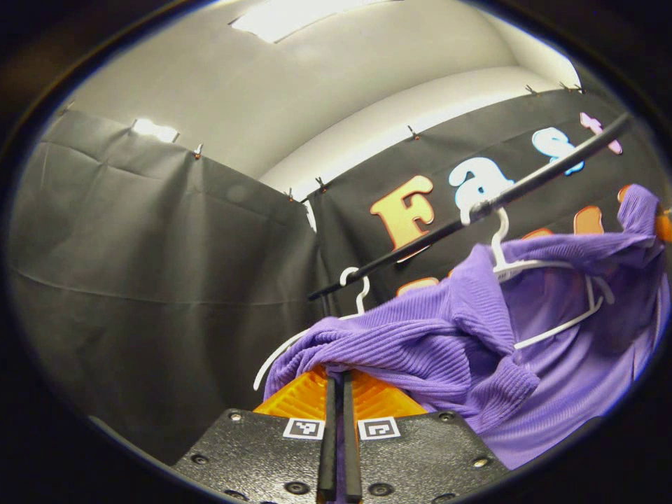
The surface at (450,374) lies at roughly 91 millimetres from the camera.
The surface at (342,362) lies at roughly 109 millimetres from the camera.
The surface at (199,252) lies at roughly 556 millimetres from the camera.
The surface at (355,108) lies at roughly 1864 millimetres from the camera.
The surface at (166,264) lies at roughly 452 millimetres from the camera.
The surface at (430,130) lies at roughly 834 millimetres from the camera.
